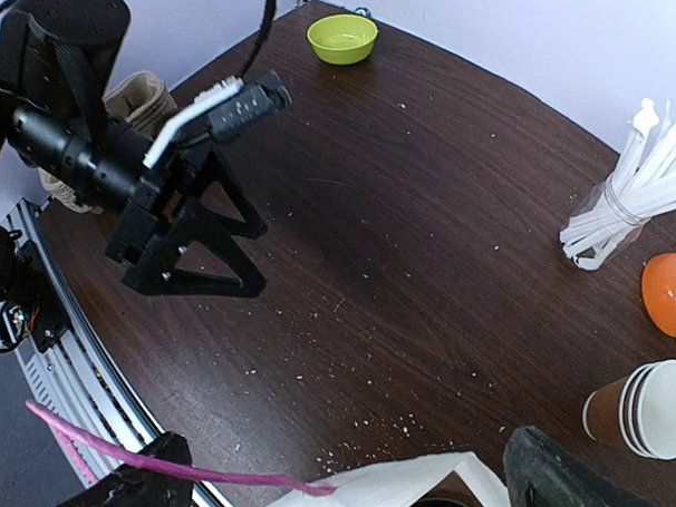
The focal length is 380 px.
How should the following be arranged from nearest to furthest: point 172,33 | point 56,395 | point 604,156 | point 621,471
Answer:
point 621,471 < point 56,395 < point 604,156 < point 172,33

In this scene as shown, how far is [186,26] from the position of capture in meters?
0.583

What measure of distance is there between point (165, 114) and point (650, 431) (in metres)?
0.637

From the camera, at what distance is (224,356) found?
393 millimetres

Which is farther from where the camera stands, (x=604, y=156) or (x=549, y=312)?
(x=604, y=156)

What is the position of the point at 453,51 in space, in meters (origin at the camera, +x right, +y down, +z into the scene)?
(0.204, -0.359, 0.586)

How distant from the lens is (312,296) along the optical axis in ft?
1.359

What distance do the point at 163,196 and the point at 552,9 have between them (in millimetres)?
551

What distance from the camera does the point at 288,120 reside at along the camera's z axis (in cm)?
52.8

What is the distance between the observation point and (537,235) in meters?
0.422

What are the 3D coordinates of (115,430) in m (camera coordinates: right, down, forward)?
(-0.263, 0.208, 0.360)

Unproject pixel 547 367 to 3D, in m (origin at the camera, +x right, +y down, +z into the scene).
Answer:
(0.228, 0.124, 0.357)

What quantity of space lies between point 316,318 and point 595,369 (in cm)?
32.6

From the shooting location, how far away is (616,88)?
16.21 inches

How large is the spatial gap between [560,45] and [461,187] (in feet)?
0.937

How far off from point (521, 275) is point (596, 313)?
0.357ft

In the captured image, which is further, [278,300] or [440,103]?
[440,103]

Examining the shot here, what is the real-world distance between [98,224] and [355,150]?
15.35 inches

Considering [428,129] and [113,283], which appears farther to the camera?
[428,129]

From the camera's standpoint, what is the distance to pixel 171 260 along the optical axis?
0.661 feet

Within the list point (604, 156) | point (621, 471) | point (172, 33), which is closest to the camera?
point (621, 471)

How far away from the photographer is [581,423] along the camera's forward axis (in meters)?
0.325

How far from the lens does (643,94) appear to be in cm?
38.3
